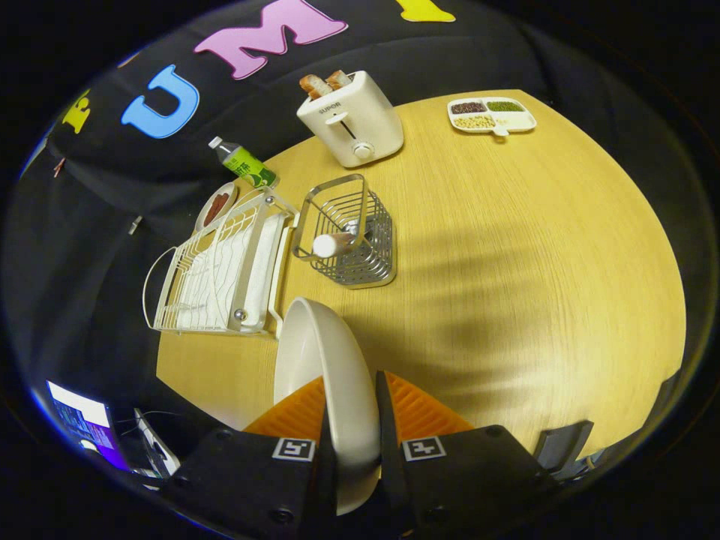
> At which pixel can you see a wooden table, and how far away, in centimetres? Write 'not visible' for anything that's not in the picture.
(512, 262), 22.0 centimeters
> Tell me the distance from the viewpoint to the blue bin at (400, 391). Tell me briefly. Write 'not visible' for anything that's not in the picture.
not visible
> Which has more distance from the camera: the point at (289, 239) or the point at (256, 223)? Answer in a sentence.
In terms of distance to the camera, between the point at (256, 223) and the point at (289, 239) the larger belongs to the point at (289, 239).
> Find the green-labelled bottle. Give the pixel, then the depth in centimetres. Write 'not visible' for anything that's not in the picture.
(244, 163), 45.5 centimeters
